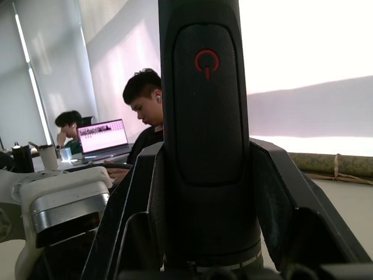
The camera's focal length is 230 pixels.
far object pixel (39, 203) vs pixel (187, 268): pixel (39, 203)
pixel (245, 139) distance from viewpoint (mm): 79
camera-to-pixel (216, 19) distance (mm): 76
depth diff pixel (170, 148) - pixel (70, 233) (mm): -55
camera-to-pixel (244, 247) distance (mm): 79
